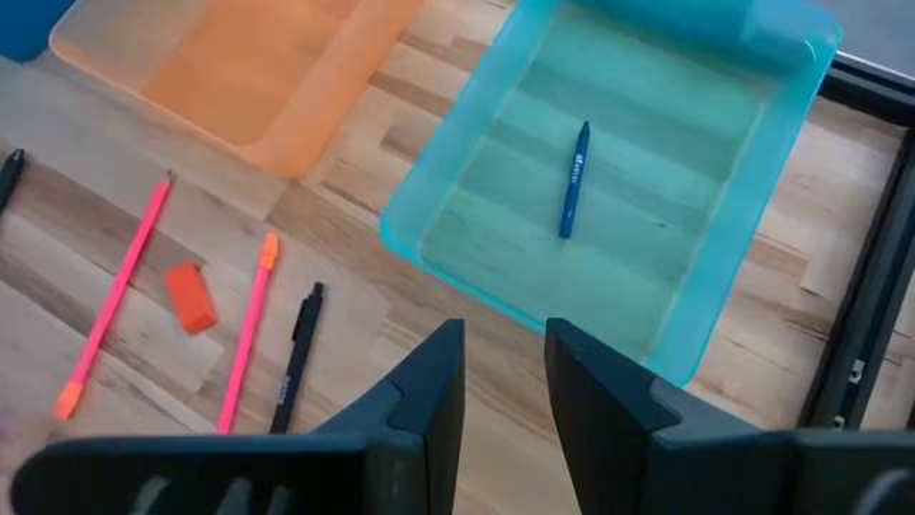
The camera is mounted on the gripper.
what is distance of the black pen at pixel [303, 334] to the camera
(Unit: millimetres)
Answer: Looks like 313 millimeters.
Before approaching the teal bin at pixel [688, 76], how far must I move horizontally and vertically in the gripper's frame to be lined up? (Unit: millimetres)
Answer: You'd move 157 millimeters right and 63 millimeters up.
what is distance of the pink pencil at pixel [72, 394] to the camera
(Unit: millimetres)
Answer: Looks like 312 millimeters.
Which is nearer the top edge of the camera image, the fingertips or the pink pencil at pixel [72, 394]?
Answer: The fingertips are nearer the top of the camera image than the pink pencil at pixel [72, 394].
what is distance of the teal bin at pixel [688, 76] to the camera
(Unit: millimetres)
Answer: Looks like 348 millimeters.
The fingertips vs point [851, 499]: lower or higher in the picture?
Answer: In the picture, the fingertips appear higher than point [851, 499].
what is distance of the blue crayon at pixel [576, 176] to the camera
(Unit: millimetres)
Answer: Looks like 326 millimeters.
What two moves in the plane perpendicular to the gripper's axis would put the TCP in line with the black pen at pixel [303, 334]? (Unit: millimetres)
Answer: Go 121 millimeters left and 102 millimeters down.
